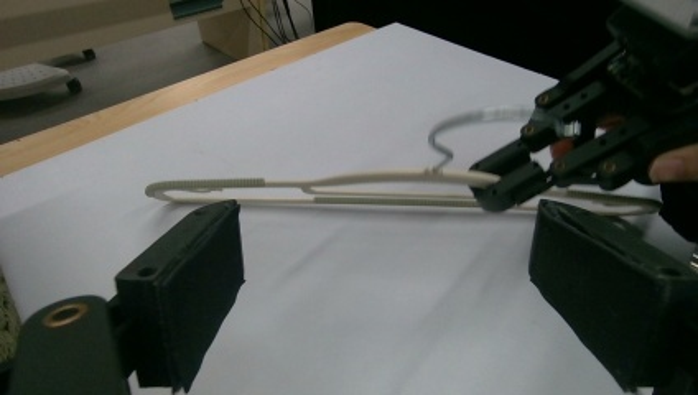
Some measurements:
- Is it the case that the point at (135, 305) is closer to the camera than the point at (76, 111)?
- Yes
- Tell me how far into the scene the point at (395, 130) sits, measured from the camera. A rough figure will do.
- Roughly 41 cm
- Need the camera-distance difference: the point at (74, 171) minus the point at (320, 254). A rough figure will do.
- Roughly 6 cm
- Depth estimate for the point at (580, 162), please. A rough figure will do.
- Roughly 19 cm
